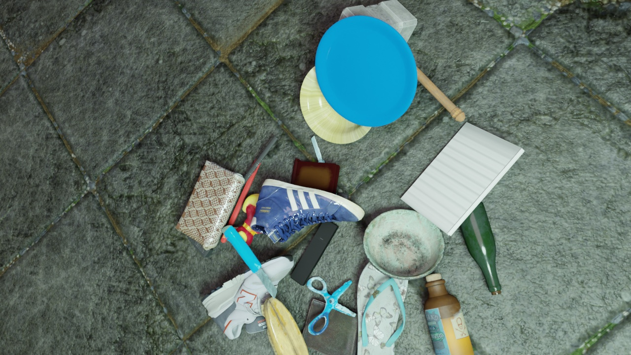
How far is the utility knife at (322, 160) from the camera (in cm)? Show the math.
Edges: (311, 138), (336, 185)
Real size parallel to the image plane ~ 12.0 cm
Size in pixels = sqrt((336 - 311)**2 + (185 - 138)**2) = 53 px
Focal length ~ 450 px
Distance from the camera = focal length * real size / size in pixels = 450 * 12.0 / 53 = 101.9 cm
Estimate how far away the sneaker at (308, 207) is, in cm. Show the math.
Edges: (258, 197), (361, 220)
Real size parallel to the image plane ~ 21.9 cm
Size in pixels = sqrt((361 - 258)**2 + (220 - 197)**2) = 106 px
Distance from the camera = focal length * real size / size in pixels = 450 * 21.9 / 106 = 93.0 cm
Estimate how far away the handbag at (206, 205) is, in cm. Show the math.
Edges: (226, 169), (194, 240)
Real size parallel to the image plane ~ 18.0 cm
Size in pixels = sqrt((226 - 194)**2 + (240 - 169)**2) = 78 px
Distance from the camera = focal length * real size / size in pixels = 450 * 18.0 / 78 = 103.8 cm
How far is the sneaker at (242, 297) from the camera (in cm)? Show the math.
Edges: (202, 304), (293, 259)
Real size parallel to the image plane ~ 21.7 cm
Size in pixels = sqrt((293 - 202)**2 + (304 - 259)**2) = 102 px
Distance from the camera = focal length * real size / size in pixels = 450 * 21.7 / 102 = 95.7 cm
